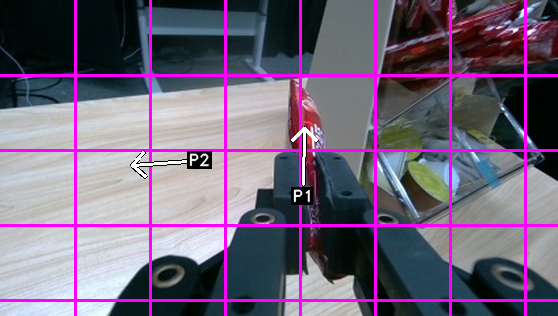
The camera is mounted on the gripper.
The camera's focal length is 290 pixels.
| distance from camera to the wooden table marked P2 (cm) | 33.4 |
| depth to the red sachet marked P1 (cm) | 12.7 |
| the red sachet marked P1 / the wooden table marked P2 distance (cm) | 27.8 |
